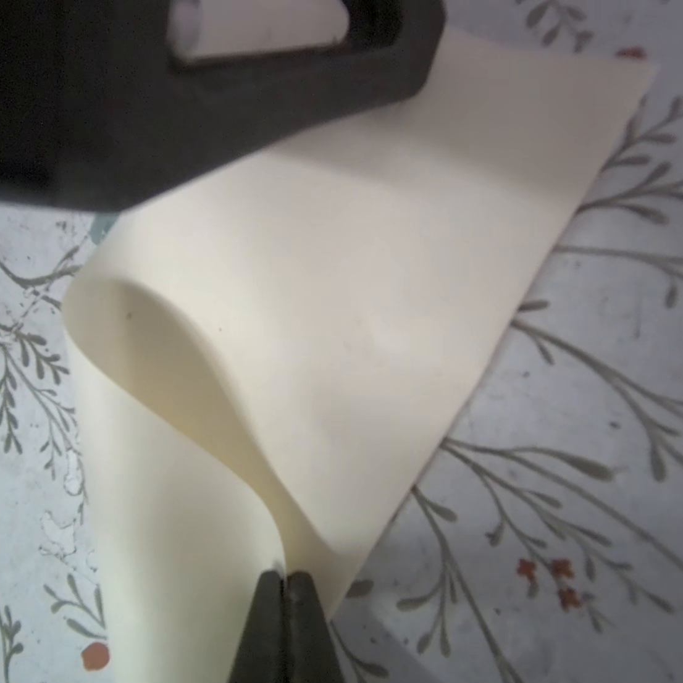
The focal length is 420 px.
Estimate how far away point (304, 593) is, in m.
0.084
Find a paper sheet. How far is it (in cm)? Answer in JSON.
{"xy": [289, 312], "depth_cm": 10.0}
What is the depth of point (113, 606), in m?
0.116
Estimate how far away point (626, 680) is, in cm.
7.9
